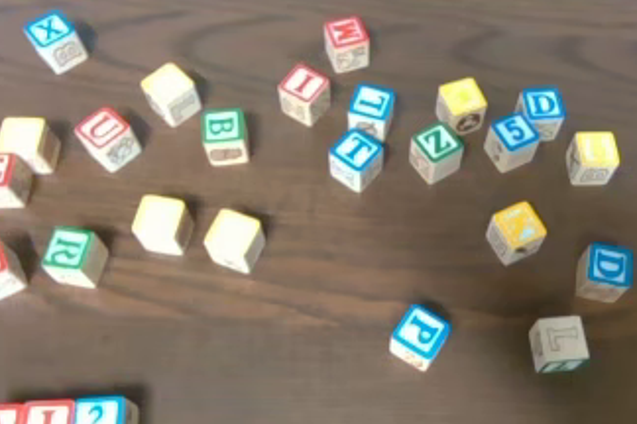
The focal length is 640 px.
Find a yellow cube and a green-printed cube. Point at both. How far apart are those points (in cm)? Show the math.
Yellow cube: pixel (463, 103), depth ≈ 50.1 cm
Green-printed cube: pixel (73, 260), depth ≈ 42.7 cm
Difference in the image plane ≈ 29.6 cm
Depth difference = 50.1 - 42.7 = 7.4 cm
Distance = √(difference in the image plane² + depth difference²) = √(29.6² + 7.4²) = 30.5 cm
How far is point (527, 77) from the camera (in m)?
0.555
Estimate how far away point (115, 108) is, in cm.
51.5
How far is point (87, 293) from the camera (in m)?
0.450
